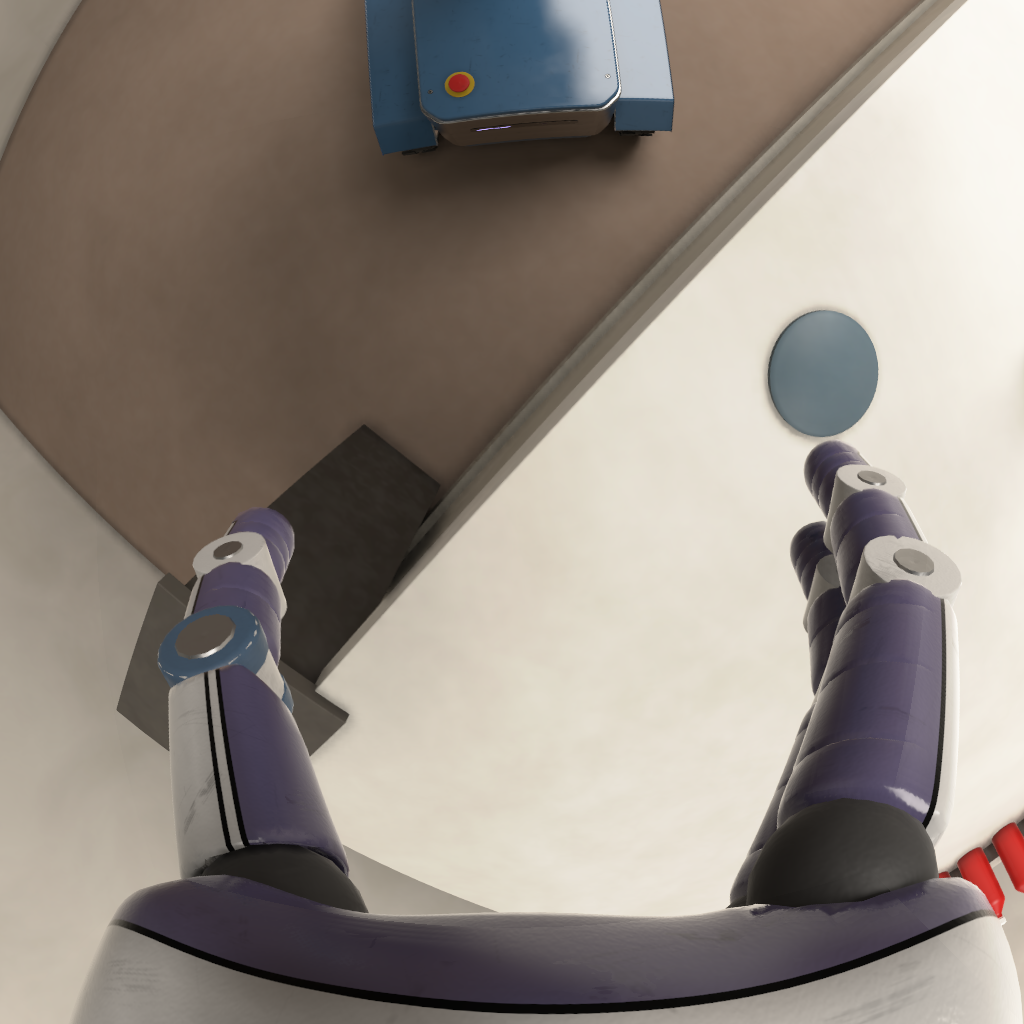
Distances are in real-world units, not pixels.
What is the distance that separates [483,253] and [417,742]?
0.908 m

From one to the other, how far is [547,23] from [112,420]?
4.778 ft

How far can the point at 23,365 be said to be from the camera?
45.26 inches

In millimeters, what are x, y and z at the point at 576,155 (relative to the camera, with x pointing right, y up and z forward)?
(130, 720, 896)

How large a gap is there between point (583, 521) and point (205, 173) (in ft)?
4.036

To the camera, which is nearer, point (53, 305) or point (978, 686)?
point (978, 686)

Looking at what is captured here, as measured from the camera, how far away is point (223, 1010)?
2.0 cm

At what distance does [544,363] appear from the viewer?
1.089 m

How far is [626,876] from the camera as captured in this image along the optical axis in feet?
2.301

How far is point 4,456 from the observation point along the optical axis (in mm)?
1151

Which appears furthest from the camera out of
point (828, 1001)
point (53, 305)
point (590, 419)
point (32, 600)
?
point (53, 305)

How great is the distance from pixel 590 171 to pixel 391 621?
0.934 m

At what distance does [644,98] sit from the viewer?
0.682 metres

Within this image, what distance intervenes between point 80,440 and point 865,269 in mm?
1862

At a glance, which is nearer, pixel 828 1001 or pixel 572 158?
pixel 828 1001

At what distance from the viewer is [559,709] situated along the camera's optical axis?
53.8cm

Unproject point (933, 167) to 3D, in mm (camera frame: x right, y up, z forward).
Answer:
(359, 293, 279)

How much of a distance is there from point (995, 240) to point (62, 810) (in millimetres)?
1764

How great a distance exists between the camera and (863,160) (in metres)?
0.291

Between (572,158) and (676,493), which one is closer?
(676,493)

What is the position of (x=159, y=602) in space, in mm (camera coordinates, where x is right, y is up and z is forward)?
(-405, -104, 509)

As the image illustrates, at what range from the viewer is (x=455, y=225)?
97.6 centimetres

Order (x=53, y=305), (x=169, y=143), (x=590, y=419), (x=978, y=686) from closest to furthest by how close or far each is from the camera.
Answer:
(x=590, y=419)
(x=978, y=686)
(x=169, y=143)
(x=53, y=305)
